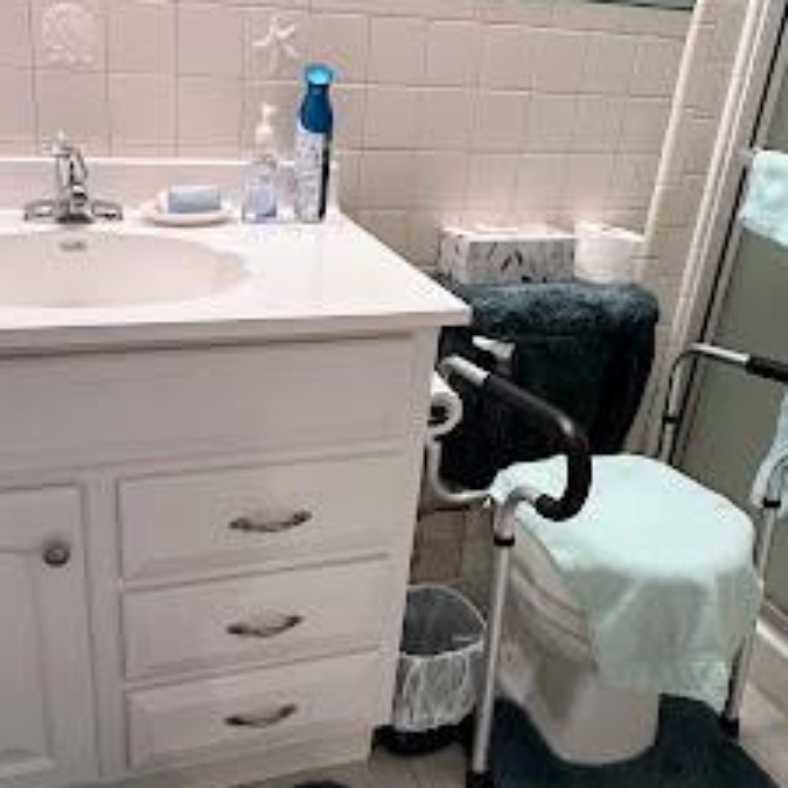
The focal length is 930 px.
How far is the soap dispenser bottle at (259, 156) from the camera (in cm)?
147.0
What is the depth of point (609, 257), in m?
1.744
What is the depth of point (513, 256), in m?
1.704
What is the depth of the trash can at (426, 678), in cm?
156.2
